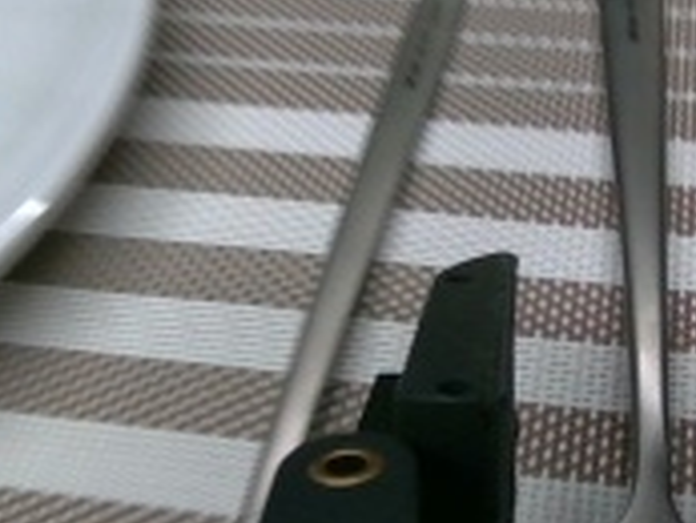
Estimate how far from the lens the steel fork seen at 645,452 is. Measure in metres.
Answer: 0.102 m
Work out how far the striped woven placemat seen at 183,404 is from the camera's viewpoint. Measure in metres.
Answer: 0.137 m
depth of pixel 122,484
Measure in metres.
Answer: 0.131 m
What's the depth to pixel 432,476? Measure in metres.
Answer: 0.073 m
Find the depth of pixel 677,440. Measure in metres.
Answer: 0.103 m
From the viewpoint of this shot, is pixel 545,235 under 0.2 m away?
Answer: yes
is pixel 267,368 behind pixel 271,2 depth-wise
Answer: no
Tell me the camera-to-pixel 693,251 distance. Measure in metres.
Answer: 0.136 m
